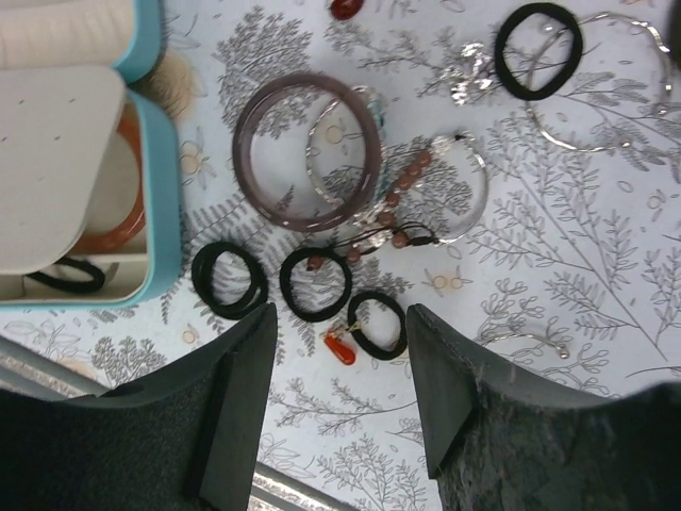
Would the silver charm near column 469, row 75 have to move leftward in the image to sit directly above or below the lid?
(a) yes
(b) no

a

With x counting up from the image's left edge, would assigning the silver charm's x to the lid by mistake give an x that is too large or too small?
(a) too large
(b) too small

a

